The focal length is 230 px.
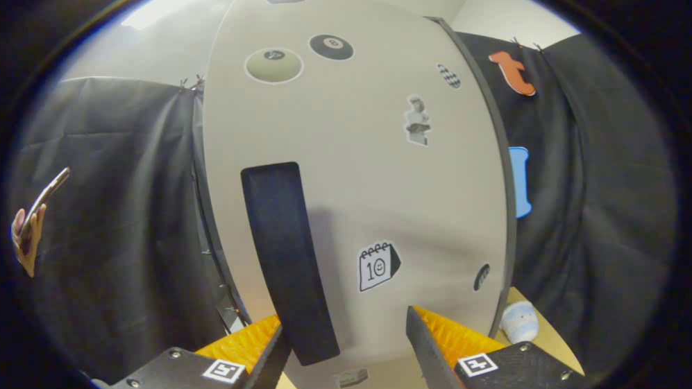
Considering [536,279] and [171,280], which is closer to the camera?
[171,280]

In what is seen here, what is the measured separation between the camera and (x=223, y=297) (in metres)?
0.786

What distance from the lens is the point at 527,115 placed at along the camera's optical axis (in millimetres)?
692

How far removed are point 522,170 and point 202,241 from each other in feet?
4.431

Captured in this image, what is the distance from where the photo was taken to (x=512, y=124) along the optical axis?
71.6 cm

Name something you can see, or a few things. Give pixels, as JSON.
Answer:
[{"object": "calendar sticker", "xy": [378, 265]}, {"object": "thin flat phone", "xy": [46, 195]}, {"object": "little figure sticker", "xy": [417, 121]}, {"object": "long dark handle", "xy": [286, 257]}, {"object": "small grey tag", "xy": [350, 378]}]

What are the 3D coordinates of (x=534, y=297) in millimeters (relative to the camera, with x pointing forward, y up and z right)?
(764, -569, 1003)

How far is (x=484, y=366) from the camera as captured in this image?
0.052 metres

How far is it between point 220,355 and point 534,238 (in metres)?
1.135

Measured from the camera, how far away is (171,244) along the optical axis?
64.4cm

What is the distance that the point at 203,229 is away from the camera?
0.790m

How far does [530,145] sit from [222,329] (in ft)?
5.271

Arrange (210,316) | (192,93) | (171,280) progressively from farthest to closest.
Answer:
(192,93) > (210,316) > (171,280)

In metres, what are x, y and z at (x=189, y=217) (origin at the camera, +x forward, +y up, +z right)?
(0.748, -0.080, -0.619)

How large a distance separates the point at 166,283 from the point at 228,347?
0.827 m

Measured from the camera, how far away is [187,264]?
0.688 metres

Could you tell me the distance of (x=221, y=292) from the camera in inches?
30.97
